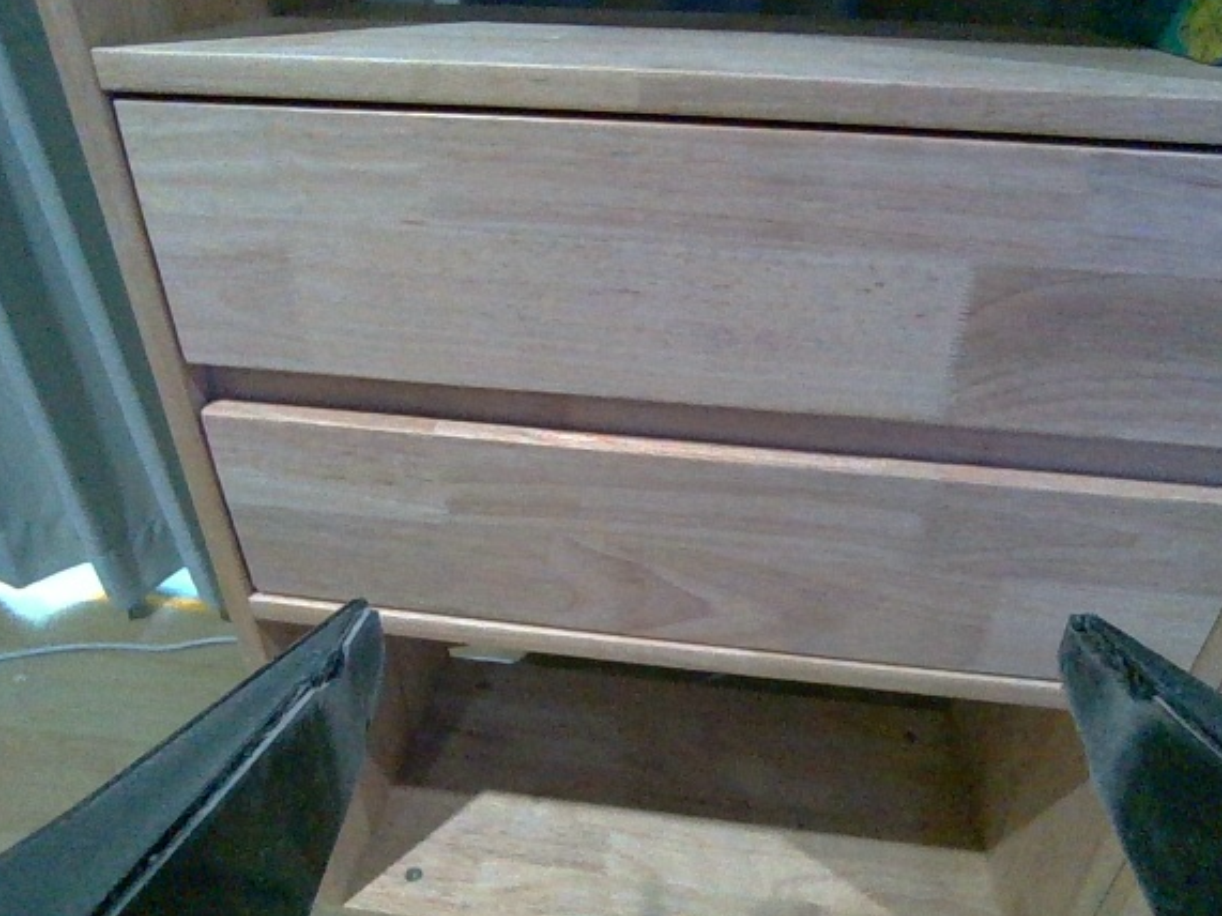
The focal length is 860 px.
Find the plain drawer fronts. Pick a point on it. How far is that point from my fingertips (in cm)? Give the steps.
Where the fingertips would meet: pixel (718, 639), depth ≈ 10.2 cm
Plain drawer fronts: pixel (709, 275), depth ≈ 37.0 cm
Forward = object depth − fingertip depth = 37.0 − 10.2 = 26.8 cm
Right of the fingertips ≈ 2.0 cm
Down from the fingertips ≈ -10.1 cm
Distance = √(forward² + right² + down²) = √(26.8² + 2.0² + (-10.1)²) = 28.7 cm
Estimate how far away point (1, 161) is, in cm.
89.1
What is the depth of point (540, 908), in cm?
70.9
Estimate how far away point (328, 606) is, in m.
0.510
